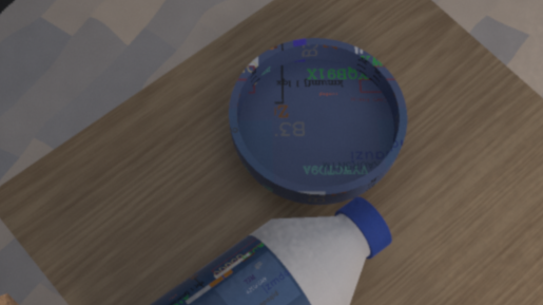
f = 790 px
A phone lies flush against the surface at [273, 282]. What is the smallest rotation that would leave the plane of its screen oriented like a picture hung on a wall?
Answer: About 85 degrees.
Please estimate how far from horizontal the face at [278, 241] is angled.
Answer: About 25 degrees.
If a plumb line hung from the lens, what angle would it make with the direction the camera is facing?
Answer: About 27 degrees.
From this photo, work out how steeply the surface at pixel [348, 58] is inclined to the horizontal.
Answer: About 86 degrees.
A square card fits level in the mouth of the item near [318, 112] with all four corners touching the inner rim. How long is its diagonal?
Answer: About 0.09 m.
